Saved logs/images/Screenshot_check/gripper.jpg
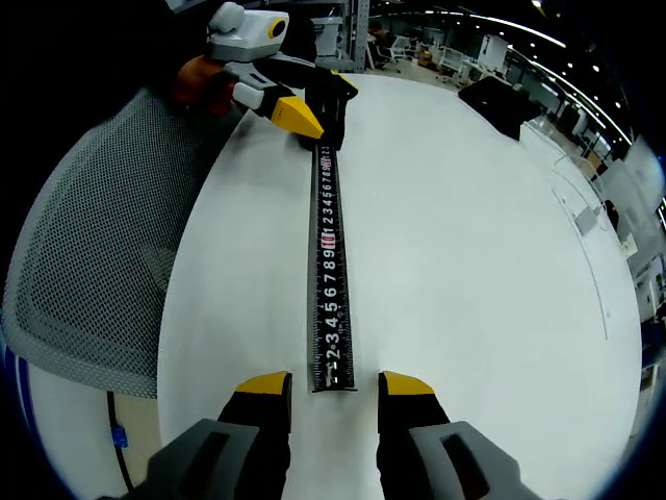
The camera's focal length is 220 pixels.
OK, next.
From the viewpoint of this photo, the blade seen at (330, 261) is 5.9 inches away.
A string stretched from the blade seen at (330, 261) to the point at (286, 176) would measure 4.7 inches.
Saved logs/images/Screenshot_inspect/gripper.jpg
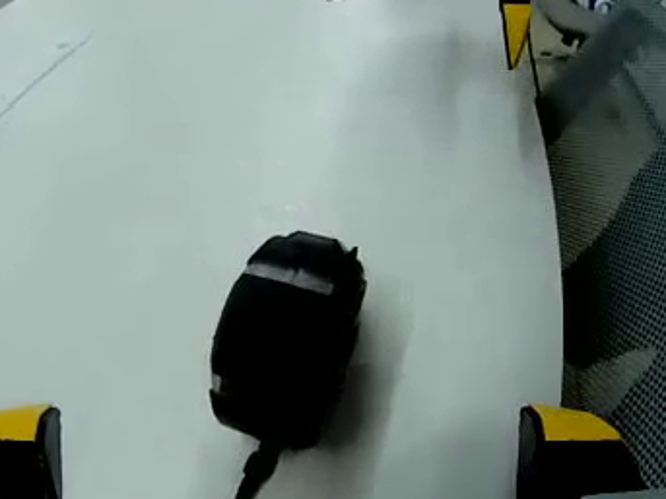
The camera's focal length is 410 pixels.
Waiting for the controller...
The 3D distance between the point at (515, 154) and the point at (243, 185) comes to 8.6 inches.
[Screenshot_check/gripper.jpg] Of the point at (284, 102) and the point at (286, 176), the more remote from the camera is the point at (286, 176).
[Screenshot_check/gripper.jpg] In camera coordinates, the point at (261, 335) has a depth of 5.6 inches.
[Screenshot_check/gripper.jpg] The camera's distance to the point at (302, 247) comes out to 6.9 inches.
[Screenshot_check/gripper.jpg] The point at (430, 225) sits 7.4 inches from the camera.
